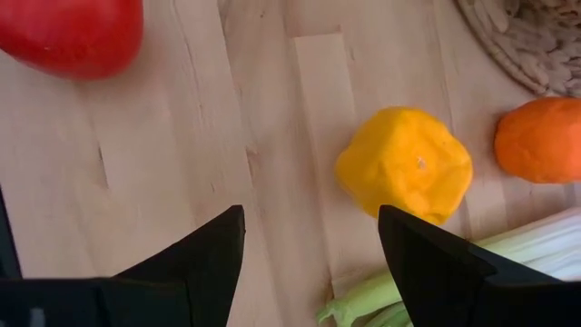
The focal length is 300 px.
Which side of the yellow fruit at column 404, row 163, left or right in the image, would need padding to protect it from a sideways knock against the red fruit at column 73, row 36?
left
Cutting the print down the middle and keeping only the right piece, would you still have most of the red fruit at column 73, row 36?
no
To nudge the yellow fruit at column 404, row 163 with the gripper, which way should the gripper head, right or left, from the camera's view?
right
